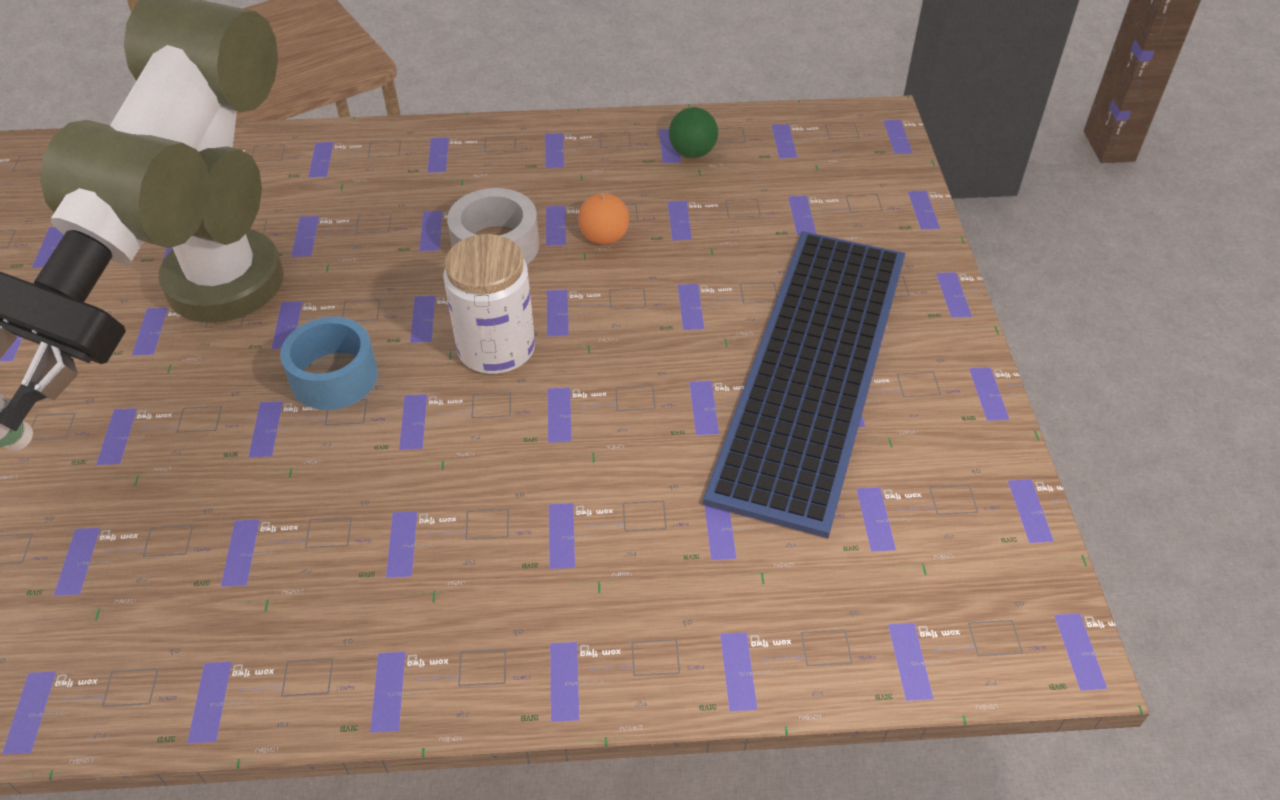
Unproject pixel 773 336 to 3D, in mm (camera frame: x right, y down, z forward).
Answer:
(152, -72, 1268)

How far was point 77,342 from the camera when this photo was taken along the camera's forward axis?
103.6 cm

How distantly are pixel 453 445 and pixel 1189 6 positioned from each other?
7.188 feet

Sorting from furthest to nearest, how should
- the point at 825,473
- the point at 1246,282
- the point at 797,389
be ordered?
the point at 1246,282 > the point at 797,389 > the point at 825,473

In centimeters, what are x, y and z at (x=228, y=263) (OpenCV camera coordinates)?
(-47.5, -15.7, 128.8)

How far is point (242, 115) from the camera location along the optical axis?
2231 mm

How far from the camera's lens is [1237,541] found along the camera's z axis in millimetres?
2107

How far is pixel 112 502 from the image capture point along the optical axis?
1140mm

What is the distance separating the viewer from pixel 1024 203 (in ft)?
9.062

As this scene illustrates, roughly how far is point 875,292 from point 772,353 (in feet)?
0.532

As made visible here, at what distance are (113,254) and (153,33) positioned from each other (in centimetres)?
24.1

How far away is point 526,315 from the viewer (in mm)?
1217

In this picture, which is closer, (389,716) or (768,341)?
(389,716)

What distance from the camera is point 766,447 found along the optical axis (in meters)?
1.167

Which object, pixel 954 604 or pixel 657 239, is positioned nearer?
pixel 954 604

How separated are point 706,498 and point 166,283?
2.250 ft

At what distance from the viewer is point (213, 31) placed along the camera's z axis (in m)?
1.148
